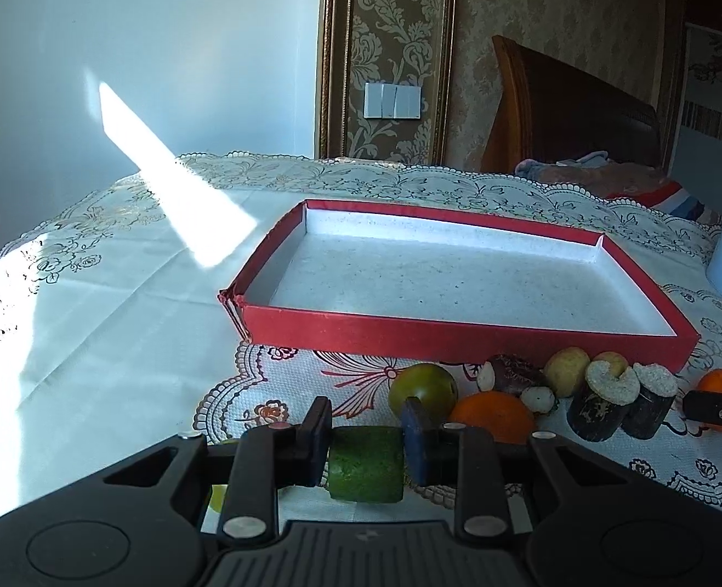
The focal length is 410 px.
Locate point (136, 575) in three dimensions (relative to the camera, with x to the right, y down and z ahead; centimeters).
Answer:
(-3.3, 4.0, 4.2)

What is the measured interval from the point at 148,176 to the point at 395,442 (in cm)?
63.1

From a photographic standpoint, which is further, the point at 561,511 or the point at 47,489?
the point at 47,489

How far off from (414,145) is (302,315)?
93.6cm

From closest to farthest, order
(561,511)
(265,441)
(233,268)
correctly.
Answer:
(561,511) → (265,441) → (233,268)

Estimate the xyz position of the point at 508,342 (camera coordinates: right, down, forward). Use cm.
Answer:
(8.4, 2.8, 22.3)

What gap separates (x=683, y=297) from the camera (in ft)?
1.102

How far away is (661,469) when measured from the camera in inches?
6.54

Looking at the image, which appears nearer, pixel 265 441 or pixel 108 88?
pixel 265 441

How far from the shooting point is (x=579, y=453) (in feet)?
0.269

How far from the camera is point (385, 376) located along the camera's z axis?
9.08 inches

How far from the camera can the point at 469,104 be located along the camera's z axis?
114.9 centimetres

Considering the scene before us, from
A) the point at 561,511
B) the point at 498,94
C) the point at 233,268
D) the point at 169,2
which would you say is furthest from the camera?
the point at 498,94

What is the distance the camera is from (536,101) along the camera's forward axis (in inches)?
45.33

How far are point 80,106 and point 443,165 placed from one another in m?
0.992

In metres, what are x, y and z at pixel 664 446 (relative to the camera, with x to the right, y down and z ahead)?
(0.179, 0.088, 0.180)

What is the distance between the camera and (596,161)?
4.509 feet

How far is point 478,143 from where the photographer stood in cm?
124.1

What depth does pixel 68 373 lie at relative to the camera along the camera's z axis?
20.4 cm

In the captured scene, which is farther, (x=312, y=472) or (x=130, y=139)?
(x=130, y=139)

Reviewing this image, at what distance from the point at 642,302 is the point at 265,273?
12.33 inches

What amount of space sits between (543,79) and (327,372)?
1374 mm

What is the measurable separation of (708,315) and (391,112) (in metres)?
0.845
